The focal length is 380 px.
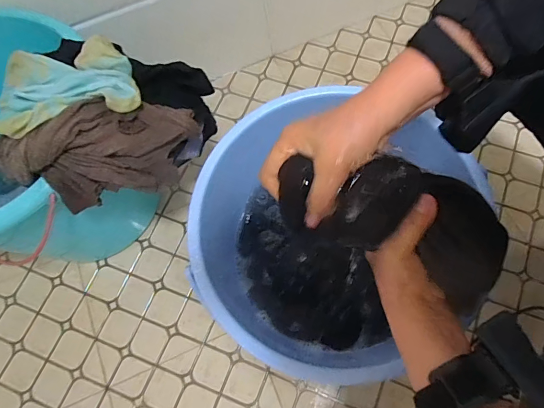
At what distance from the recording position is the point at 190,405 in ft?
2.45

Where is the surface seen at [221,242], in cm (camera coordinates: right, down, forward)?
(-7.8, 6.0, 61.2)

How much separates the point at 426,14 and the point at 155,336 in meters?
1.04

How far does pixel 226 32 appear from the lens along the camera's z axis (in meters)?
1.10

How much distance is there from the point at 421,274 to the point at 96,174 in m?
0.41

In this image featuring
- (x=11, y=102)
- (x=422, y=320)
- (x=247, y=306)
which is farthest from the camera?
(x=247, y=306)

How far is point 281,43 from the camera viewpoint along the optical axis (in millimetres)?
1178

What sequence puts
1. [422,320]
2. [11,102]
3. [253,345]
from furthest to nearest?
1. [11,102]
2. [253,345]
3. [422,320]

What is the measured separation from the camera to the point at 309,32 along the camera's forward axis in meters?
1.19

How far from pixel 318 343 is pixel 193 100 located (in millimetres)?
420

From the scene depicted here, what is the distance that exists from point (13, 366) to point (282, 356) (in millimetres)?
668

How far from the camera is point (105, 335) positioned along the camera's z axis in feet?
2.66

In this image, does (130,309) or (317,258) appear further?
(130,309)

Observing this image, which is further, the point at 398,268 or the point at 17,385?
the point at 17,385

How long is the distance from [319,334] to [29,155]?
1.466 ft

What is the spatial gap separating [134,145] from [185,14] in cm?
66.1

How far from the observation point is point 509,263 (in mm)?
751

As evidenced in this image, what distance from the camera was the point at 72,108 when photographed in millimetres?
466

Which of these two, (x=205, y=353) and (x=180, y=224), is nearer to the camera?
(x=205, y=353)

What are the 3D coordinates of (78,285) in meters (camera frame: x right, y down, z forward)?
(-0.410, 0.173, 0.850)

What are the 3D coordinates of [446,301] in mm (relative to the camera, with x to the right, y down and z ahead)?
(152, 85, 320)

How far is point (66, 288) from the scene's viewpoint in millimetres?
848

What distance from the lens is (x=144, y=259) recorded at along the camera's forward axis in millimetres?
856
